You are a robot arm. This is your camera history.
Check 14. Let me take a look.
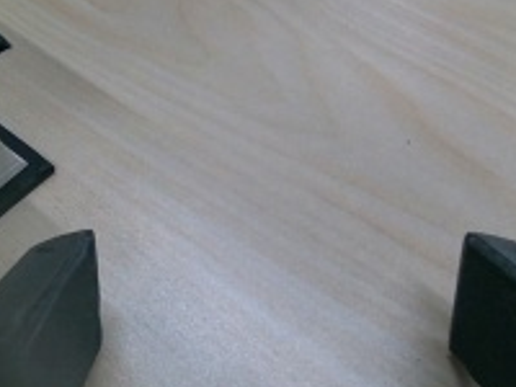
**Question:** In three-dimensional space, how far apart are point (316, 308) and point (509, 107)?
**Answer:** Approximately 7.3 cm.

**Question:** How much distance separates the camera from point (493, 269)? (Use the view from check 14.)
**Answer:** Approximately 8.1 cm.

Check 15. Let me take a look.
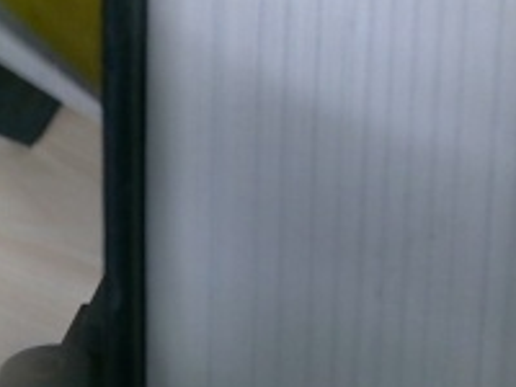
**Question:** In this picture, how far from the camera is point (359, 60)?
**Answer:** Approximately 5.7 cm.

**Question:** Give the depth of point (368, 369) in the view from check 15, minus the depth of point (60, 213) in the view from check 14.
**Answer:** -5.9 cm.

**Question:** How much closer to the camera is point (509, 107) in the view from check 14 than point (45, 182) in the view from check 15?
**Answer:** 12.3 cm.

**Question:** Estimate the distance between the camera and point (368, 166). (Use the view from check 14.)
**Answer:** Approximately 12.8 cm.

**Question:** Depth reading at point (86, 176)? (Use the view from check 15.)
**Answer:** Approximately 26.5 cm.

